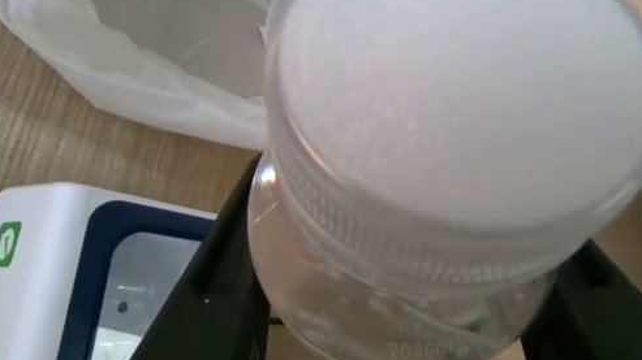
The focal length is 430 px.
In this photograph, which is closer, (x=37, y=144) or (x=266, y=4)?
(x=37, y=144)

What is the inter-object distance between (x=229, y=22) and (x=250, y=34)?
21mm

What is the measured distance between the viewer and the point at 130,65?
0.659ft

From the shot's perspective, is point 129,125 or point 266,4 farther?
point 266,4

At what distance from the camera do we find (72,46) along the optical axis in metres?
0.179

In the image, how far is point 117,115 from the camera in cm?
22.2

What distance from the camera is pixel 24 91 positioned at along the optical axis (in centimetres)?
20.2

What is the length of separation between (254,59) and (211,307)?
10.88 inches

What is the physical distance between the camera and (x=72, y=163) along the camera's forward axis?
21.6 cm

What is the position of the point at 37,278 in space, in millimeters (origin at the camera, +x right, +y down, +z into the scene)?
(-101, 35, 155)

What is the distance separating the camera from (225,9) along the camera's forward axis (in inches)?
12.09

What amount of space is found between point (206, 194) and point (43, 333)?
0.137 m

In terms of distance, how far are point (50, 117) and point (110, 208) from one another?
7.5 centimetres

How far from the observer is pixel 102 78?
192 mm

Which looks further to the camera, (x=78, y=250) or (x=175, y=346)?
(x=78, y=250)

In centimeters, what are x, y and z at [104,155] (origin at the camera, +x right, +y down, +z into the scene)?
(-11.3, -1.3, 22.9)

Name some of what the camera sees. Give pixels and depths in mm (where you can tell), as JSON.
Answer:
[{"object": "jar", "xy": [451, 173]}, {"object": "scanner", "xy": [99, 302], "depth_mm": 163}]

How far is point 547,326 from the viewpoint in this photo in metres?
0.079
